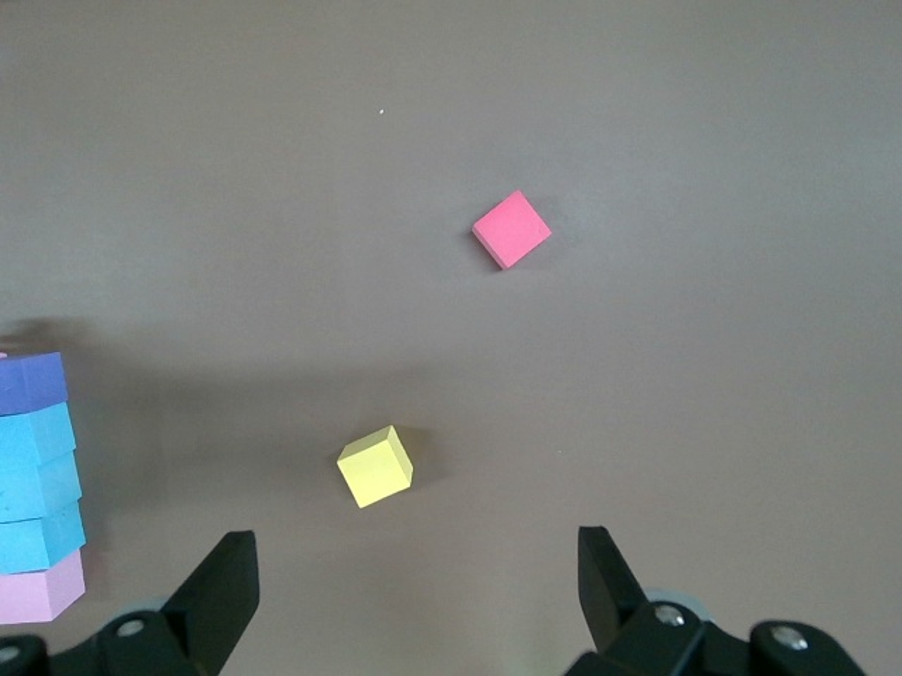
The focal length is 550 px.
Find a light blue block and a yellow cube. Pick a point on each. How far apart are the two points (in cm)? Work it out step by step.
Light blue block: pixel (35, 542), depth ≈ 60.6 cm
Yellow cube: pixel (374, 464), depth ≈ 59.8 cm
Gap across the image ≈ 39.2 cm
Depth gap = 60.6 - 59.8 = 0.8 cm
Distance = √(gap across the image² + depth gap²) = √(39.2² + 0.8²) = 39.2 cm
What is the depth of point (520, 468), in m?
0.66
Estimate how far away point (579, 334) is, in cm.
63.9
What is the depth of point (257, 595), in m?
0.15
